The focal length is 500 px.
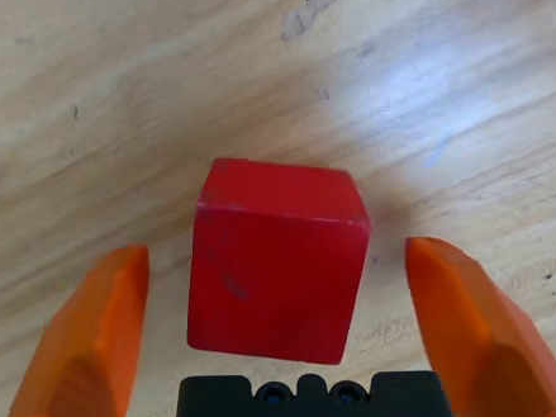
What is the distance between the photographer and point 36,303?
0.550 ft

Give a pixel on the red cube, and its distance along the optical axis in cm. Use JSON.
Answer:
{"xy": [276, 259], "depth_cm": 11.4}

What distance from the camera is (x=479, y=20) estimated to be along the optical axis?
135 millimetres

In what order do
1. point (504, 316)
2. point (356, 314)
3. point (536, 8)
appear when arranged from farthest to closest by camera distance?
point (356, 314) → point (536, 8) → point (504, 316)

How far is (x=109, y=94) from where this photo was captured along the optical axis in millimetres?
142

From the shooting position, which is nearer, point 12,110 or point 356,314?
point 12,110

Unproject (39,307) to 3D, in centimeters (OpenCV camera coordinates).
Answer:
(-8.3, 3.5, 16.8)

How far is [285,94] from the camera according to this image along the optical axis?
0.142 m

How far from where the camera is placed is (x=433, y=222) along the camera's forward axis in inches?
6.10

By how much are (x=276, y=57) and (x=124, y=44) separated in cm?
4.2

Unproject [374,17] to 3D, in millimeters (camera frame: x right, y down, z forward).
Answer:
(25, -50, 135)

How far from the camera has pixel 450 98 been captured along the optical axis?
142mm

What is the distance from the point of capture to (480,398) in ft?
0.337

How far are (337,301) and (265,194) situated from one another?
0.101 ft

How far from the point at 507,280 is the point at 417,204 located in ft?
0.133

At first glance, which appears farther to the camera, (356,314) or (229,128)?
(356,314)

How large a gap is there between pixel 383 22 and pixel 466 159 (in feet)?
0.150

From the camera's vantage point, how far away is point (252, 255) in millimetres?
114
